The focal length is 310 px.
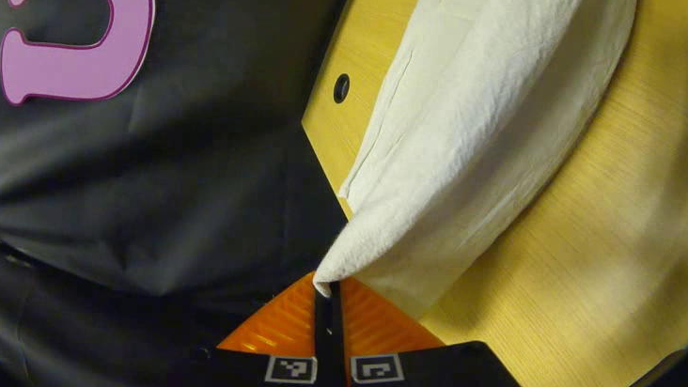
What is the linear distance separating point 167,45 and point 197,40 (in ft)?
0.16

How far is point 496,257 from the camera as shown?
0.20 metres

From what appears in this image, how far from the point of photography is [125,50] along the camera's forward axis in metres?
0.30

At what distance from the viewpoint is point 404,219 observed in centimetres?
12.1

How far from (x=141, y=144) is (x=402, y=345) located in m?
0.52

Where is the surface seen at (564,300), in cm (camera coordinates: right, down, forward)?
(14.4, 8.8, 14.8)

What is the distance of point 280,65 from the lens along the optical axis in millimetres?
484

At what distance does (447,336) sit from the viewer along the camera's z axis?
9.15 inches

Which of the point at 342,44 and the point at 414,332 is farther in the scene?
the point at 342,44

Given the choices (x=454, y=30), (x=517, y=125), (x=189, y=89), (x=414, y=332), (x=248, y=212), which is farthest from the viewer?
(x=248, y=212)

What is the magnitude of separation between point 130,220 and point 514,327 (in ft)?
2.02

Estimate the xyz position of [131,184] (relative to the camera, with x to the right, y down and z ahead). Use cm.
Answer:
(-38.6, -0.1, 45.0)

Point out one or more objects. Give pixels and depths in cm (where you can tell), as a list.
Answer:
- black cloth wall [182, 159]: 48.7 cm
- wooden table [671, 178]

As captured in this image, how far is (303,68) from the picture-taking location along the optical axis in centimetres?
51.7

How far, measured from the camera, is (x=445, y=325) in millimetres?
238

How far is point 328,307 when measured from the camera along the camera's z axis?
0.348 ft

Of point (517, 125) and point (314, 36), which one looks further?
point (314, 36)

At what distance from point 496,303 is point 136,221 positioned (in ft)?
1.94
